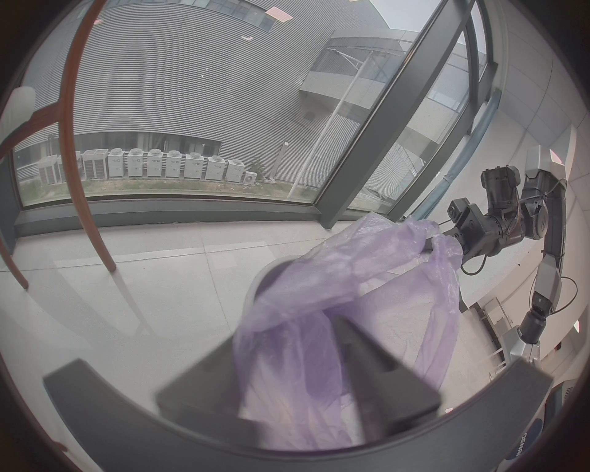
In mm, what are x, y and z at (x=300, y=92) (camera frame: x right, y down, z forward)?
(18, -496, 431)

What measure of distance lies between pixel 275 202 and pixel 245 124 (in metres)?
0.360

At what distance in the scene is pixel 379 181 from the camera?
1.139m

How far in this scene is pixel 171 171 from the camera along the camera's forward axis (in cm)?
41.0

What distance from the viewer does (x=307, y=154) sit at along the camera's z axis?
647 millimetres

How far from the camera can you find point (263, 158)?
0.566 meters

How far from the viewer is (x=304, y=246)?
681mm

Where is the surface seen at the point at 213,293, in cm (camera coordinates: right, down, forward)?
(-20.6, 14.4, 36.2)

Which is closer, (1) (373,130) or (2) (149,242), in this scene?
(2) (149,242)

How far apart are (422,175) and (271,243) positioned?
187.4cm

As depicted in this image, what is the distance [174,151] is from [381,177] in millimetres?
1290

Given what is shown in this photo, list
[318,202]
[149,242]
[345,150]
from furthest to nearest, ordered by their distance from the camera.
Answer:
[318,202]
[345,150]
[149,242]

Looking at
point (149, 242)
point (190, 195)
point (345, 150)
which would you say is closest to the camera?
point (149, 242)

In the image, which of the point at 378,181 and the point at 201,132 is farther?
the point at 378,181

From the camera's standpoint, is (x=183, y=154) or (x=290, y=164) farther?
(x=290, y=164)

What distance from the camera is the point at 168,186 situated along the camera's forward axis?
0.432 metres

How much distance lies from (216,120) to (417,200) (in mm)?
2597

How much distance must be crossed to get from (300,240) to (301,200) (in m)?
0.254

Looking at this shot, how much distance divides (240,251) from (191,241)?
0.157 metres

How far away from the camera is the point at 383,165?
39.79 inches

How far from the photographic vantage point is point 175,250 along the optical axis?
0.384 m

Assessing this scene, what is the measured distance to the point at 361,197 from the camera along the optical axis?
3.875 feet

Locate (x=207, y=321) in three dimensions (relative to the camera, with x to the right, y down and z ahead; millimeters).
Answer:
(-199, 193, 307)
